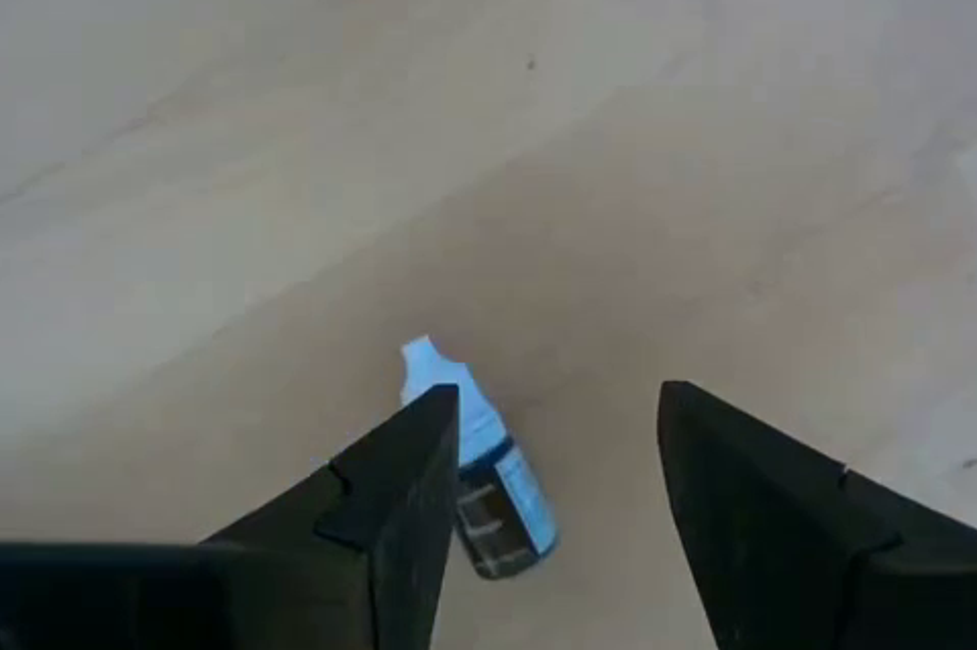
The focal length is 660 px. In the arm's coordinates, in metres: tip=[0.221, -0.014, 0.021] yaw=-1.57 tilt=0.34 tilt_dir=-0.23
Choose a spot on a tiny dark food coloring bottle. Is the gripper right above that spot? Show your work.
Tiny dark food coloring bottle: pixel (502, 510)
Spot straight below the gripper: (515, 382)
Gap right in the image ≈ -0.004 m
Gap up in the image ≈ -0.022 m
Image right, in the arm's axes = (cos(yaw), sin(yaw)) = (cos(-1.57), sin(-1.57)) = (0.001, -1.000)
Image up, in the arm's axes = (-sin(yaw), cos(yaw)) = (1.000, 0.001)
Move = gap right * image right + gap up * image up = -0.004 * (0.001, -1.000) + (-0.022) * (1.000, 0.001) = (-0.022, 0.004) m
Goal = tip + move = (0.221, -0.014) + (-0.022, 0.004) = (0.199, -0.010) m
Length of the move = sqrt((-0.022)^2 + 0.004^2) = 0.022 m
Lined up (within 0.02 m)? 0.022 >= 0.02, so no
